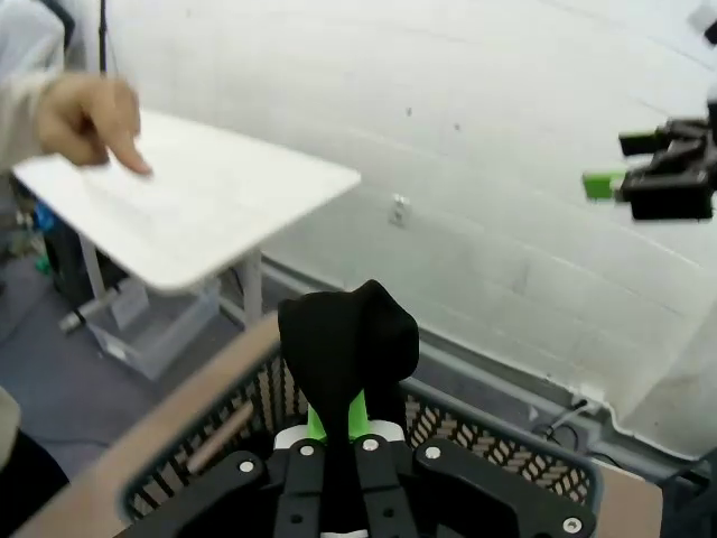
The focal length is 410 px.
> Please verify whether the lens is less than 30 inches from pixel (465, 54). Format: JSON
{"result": false}
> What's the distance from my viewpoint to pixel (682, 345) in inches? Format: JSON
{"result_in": 46.2}
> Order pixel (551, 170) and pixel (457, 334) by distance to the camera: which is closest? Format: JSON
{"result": "pixel (551, 170)"}
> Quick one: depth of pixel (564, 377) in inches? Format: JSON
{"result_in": 61.0}
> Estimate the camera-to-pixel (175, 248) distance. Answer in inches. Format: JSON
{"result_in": 23.0}
